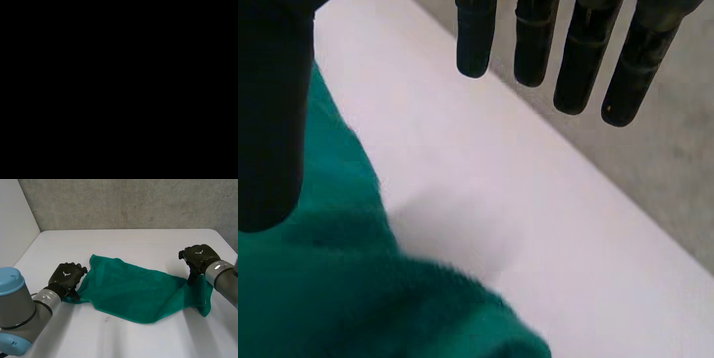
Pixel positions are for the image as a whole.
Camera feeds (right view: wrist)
the point at (703, 210) camera depth: 61.6 centimeters.
Euclidean the point at (703, 210)–the point at (483, 114): 38.1 centimeters.
depth of the point at (637, 166): 64.0 centimeters.
camera depth of the point at (483, 114): 56.1 centimeters.
est. distance the point at (582, 207) to the point at (637, 166): 16.1 centimeters.
